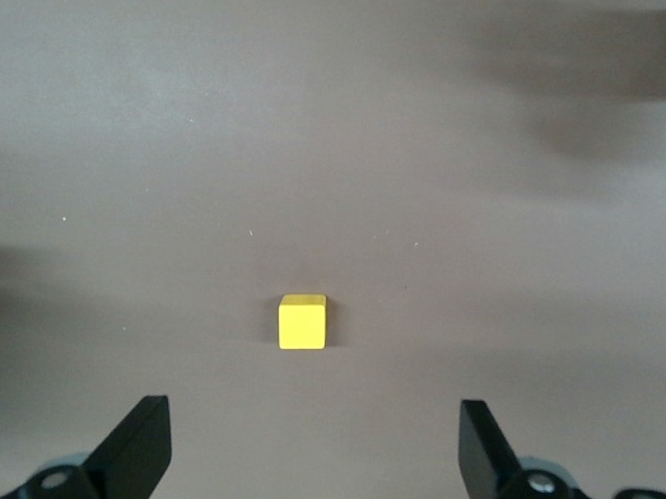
- pixel x=3, y=381 distance from pixel x=625, y=273 (cm): 75.8
- farther object (pixel x=602, y=453 | pixel x=158, y=420): pixel x=602, y=453
- the yellow block z distance from camera (cm): 53.3
